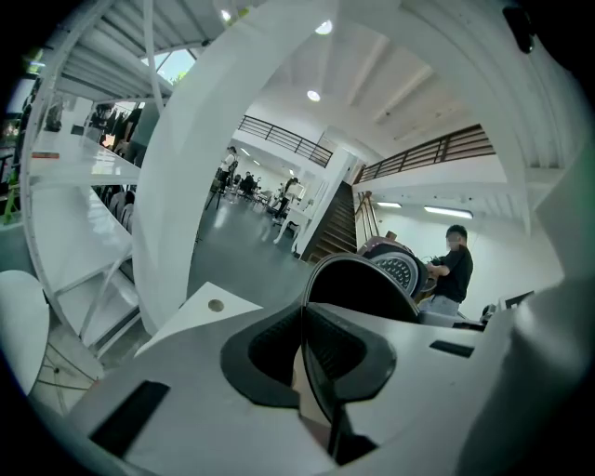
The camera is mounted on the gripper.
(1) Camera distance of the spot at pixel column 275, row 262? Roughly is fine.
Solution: 211 centimeters
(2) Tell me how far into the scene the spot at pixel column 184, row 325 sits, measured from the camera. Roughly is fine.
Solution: 30 centimeters
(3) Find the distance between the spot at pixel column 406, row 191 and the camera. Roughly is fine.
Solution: 287 centimeters
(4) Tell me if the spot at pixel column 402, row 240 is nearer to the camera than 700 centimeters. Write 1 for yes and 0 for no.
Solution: 1
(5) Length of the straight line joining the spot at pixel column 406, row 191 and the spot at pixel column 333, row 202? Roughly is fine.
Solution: 221 centimeters
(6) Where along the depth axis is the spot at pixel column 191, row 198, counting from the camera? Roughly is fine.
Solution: 50 centimeters
